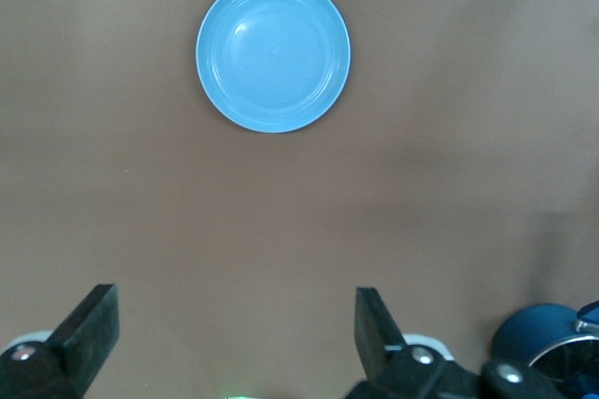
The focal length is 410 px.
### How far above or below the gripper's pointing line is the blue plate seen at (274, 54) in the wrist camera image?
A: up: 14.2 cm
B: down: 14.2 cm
A

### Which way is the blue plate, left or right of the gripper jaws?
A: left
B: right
B

